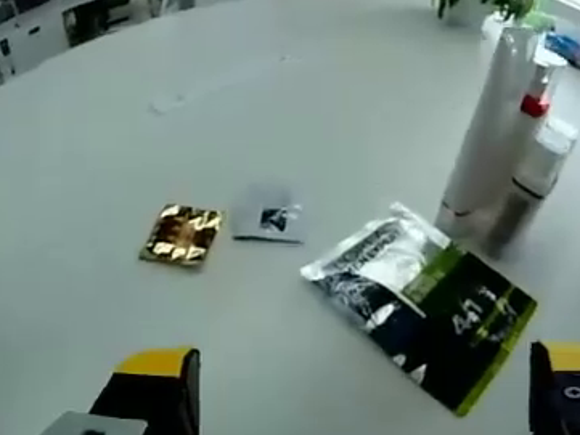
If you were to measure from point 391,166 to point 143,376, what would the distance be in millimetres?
314

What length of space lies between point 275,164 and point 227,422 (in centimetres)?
24.8

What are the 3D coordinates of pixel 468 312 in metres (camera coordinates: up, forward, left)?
(-0.074, 0.223, -0.130)

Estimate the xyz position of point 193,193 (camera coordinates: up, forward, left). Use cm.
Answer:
(2.2, 32.6, 9.5)

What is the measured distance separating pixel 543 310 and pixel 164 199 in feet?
1.176

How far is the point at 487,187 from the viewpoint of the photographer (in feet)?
0.741

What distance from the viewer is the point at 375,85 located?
0.475 metres

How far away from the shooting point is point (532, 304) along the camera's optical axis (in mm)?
220

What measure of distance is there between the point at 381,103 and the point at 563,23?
36.29 inches

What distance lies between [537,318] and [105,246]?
1.244ft

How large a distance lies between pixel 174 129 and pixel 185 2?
260.0 cm

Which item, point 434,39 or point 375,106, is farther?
point 434,39

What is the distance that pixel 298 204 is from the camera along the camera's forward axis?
0.311 m

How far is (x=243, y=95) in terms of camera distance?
459 millimetres

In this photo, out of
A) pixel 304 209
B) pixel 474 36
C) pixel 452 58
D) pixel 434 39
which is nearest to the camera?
pixel 304 209

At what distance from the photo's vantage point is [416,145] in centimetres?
36.9

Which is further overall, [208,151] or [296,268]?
[208,151]

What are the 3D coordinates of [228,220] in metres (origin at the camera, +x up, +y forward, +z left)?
(-0.003, 0.301, 0.055)

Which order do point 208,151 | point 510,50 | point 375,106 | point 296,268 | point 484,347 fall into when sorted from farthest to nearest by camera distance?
point 375,106 → point 208,151 → point 296,268 → point 484,347 → point 510,50

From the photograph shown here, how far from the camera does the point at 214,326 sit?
23.4cm

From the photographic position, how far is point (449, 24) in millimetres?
785

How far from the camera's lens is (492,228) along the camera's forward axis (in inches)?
9.50

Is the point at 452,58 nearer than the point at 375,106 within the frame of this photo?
No
